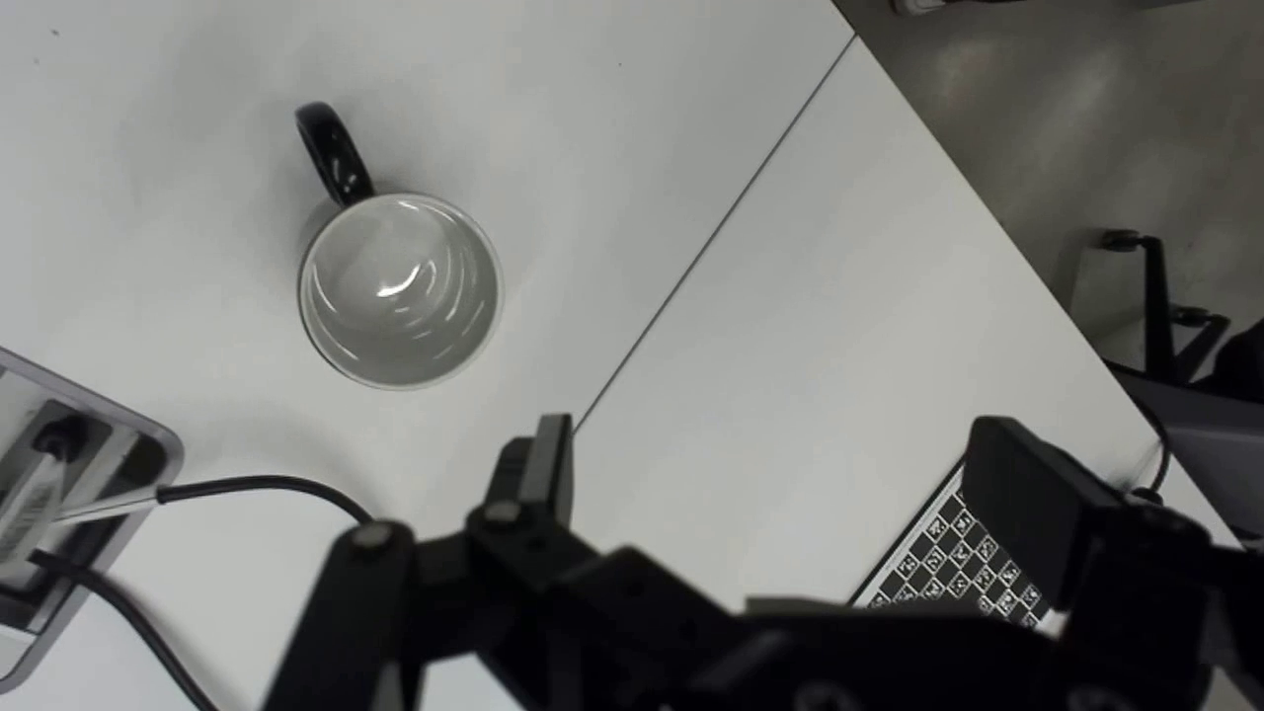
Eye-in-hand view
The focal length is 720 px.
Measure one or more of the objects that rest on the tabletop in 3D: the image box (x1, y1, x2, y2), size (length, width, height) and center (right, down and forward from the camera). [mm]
- white mug: [295, 103, 504, 390], [119, 89, 69], [-113, -52, 354] mm

